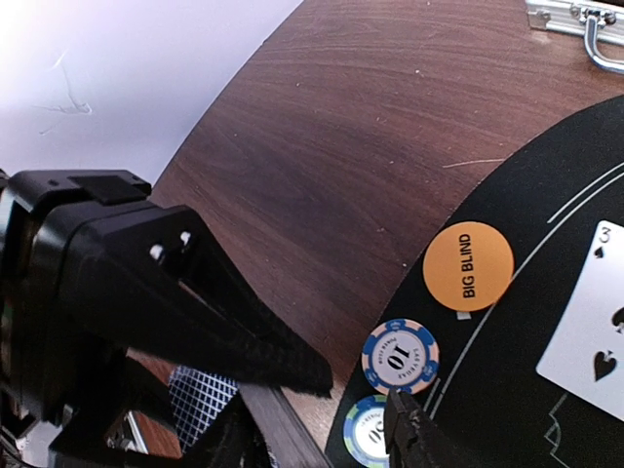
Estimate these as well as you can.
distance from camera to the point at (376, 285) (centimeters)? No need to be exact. 19
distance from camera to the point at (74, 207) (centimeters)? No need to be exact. 7
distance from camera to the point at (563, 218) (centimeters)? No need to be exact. 14
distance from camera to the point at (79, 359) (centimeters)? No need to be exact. 8
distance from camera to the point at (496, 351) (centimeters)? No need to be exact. 14
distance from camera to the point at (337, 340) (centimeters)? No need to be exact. 19
